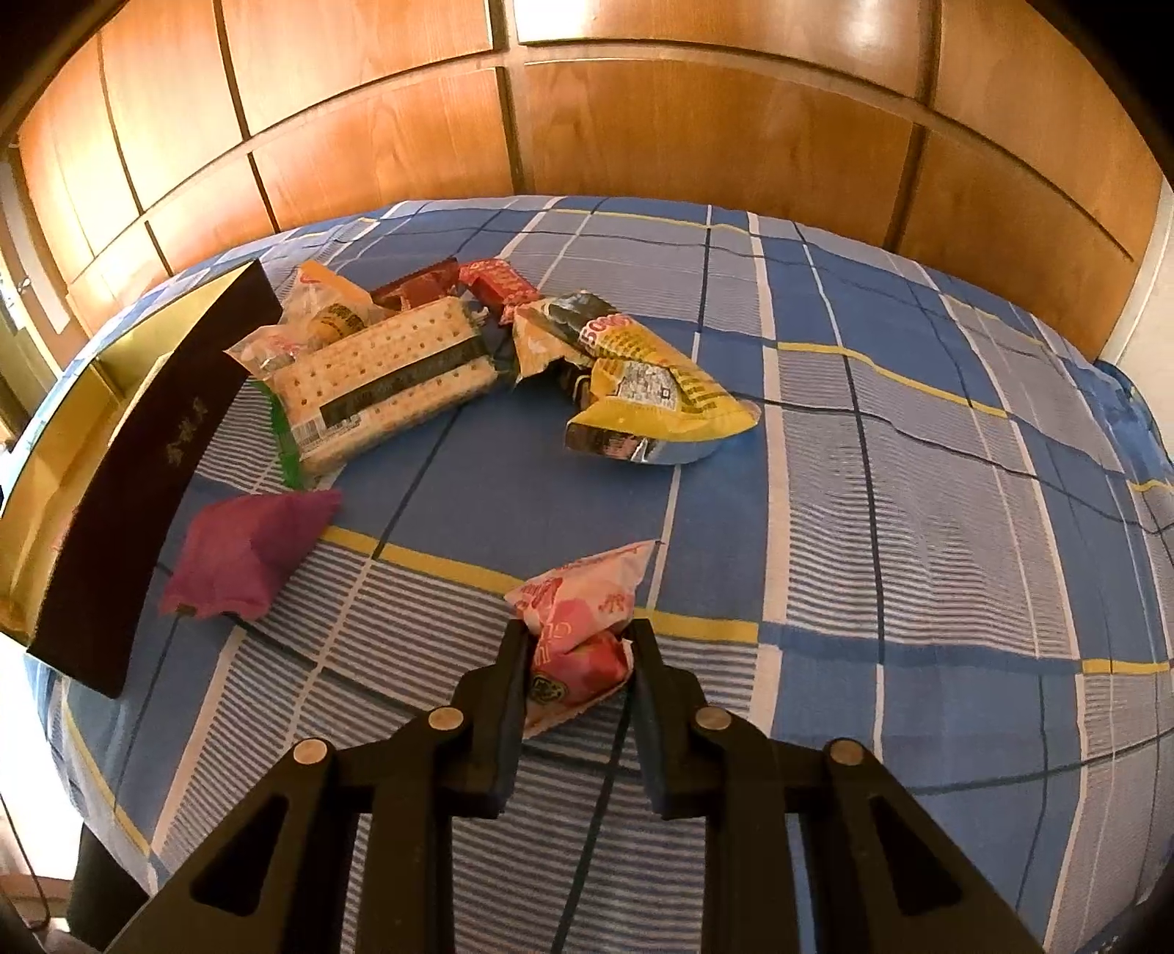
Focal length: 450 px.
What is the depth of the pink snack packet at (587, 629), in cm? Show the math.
Actual span ~ 3.6 cm
Edge pixels: (578, 560), (598, 701)
Span in pixels = sqrt((598 - 578)**2 + (701 - 560)**2) = 142 px
Distance from the camera = focal length * actual span / span in pixels = 450 * 3.6 / 142 = 11.4 cm
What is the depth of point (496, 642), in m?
0.128
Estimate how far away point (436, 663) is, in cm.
12.4
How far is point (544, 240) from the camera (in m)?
0.282
